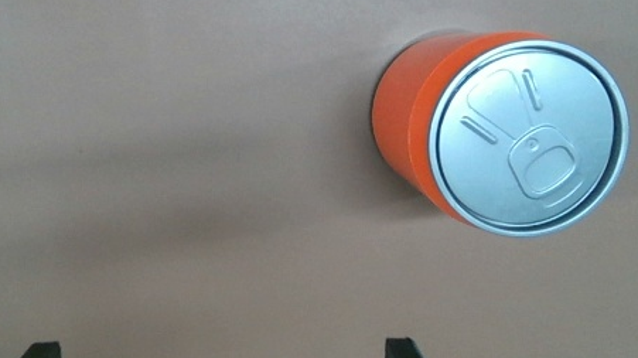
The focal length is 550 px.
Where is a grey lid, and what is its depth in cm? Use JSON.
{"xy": [529, 130], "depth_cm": 44.9}
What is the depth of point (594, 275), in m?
0.676
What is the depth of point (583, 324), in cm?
68.9
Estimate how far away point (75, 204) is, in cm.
67.1
